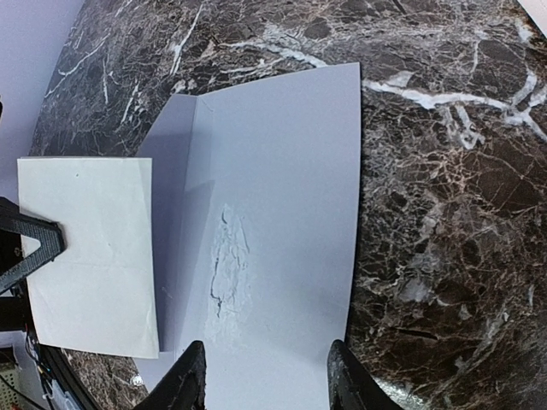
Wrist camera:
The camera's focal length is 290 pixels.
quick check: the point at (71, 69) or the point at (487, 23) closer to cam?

The point at (487, 23)

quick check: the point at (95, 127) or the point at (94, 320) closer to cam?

The point at (94, 320)

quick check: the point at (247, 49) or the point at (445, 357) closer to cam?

The point at (445, 357)

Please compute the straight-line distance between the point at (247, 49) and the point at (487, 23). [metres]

0.143 metres

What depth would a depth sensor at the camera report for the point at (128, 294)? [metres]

0.156 metres

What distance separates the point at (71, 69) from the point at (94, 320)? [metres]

0.431 metres

